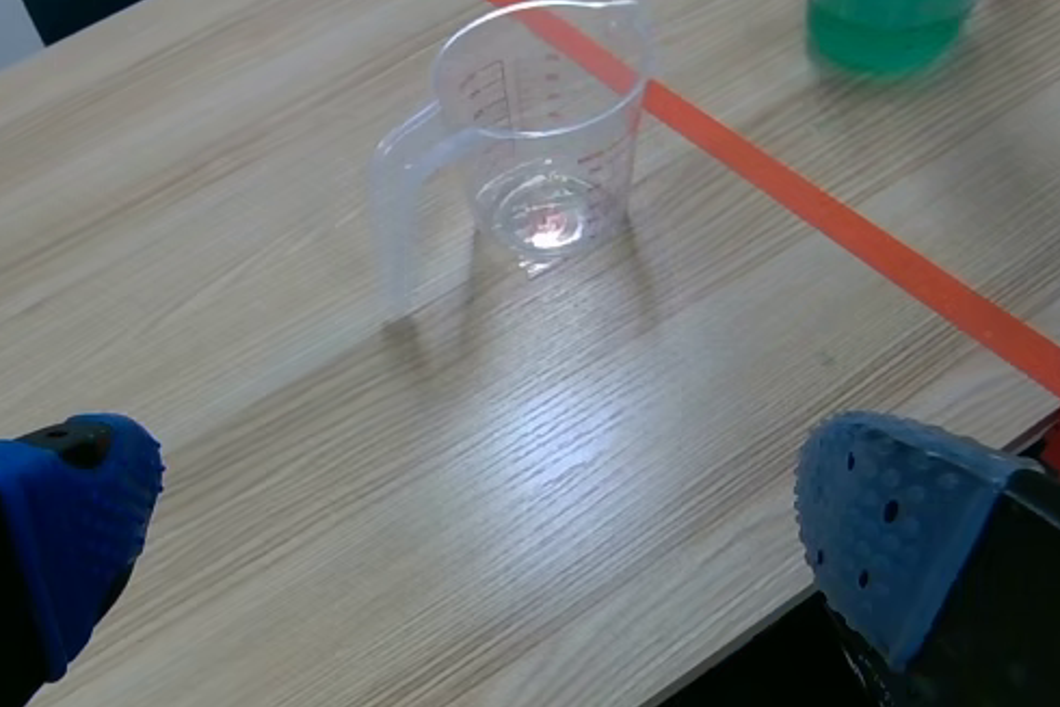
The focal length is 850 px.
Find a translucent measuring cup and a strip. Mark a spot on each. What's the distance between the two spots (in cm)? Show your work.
Translucent measuring cup: at (537, 135), depth ≈ 32.5 cm
Strip: at (970, 312), depth ≈ 33.9 cm
Gap in the image plane ≈ 18.9 cm
Depth gap = 33.9 − 32.5 = 1.4 cm
Straight-line distance = √(gap in the image plane² + depth gap²) = √(18.9² + 1.4²) = 19.0 cm
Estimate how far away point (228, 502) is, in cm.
35.7
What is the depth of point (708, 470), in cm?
32.2
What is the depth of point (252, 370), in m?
0.40
